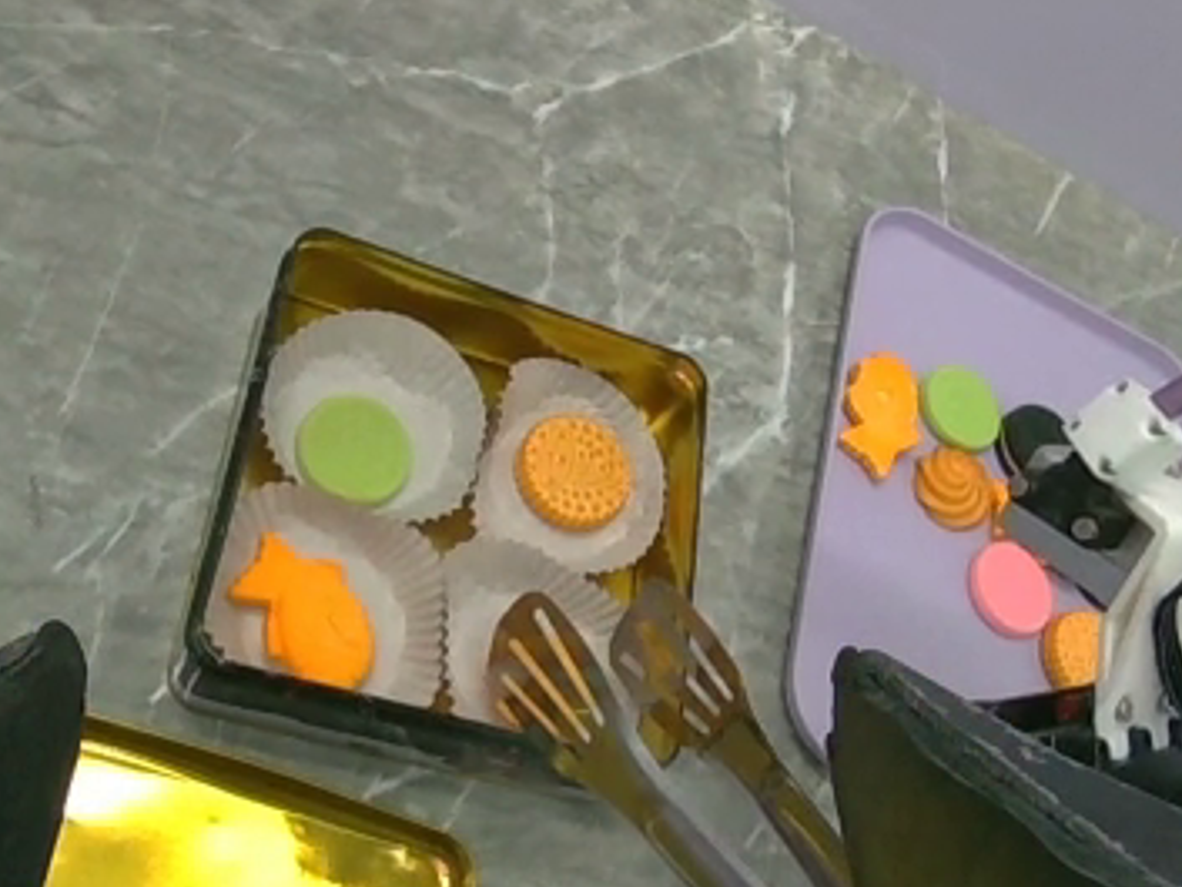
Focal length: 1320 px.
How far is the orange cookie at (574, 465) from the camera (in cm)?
54.4
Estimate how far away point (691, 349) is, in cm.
59.3
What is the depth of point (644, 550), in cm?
51.4
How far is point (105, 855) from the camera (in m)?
0.416
